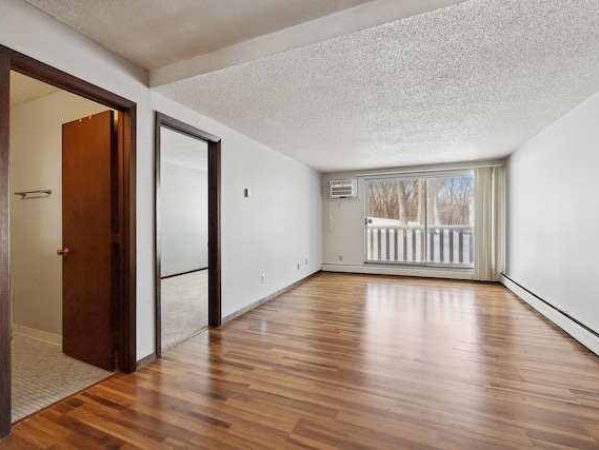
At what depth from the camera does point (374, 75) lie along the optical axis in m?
2.12

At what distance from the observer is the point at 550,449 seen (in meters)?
1.41

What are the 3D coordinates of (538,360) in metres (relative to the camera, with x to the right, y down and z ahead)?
(1.89, 1.07, 2.34)

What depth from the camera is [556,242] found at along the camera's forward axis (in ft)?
10.5

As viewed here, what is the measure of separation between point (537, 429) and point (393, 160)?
4187 millimetres

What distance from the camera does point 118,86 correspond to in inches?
81.2

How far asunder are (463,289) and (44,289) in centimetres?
549

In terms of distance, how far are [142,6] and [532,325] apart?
4.34m

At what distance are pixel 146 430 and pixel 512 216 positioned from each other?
5.52 metres

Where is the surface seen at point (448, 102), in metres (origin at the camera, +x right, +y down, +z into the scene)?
(1.34, -1.10, 2.64)

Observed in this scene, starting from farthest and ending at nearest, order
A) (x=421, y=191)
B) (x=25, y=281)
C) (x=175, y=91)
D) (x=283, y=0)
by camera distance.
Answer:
(x=421, y=191) → (x=25, y=281) → (x=175, y=91) → (x=283, y=0)

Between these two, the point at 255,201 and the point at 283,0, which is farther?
the point at 255,201

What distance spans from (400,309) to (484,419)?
2.07 metres

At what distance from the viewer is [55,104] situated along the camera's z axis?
260 centimetres

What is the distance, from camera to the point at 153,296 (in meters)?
2.34

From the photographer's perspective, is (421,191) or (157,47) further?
(421,191)

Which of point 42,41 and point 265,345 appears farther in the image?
point 265,345

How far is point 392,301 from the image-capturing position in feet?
13.2

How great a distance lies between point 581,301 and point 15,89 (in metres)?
5.43

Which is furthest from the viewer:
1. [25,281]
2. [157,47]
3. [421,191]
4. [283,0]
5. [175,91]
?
[421,191]

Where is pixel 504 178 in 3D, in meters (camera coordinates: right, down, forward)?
(3.56, -0.81, 5.12)

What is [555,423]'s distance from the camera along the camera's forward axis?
5.26 ft

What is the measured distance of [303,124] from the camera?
3.24 metres
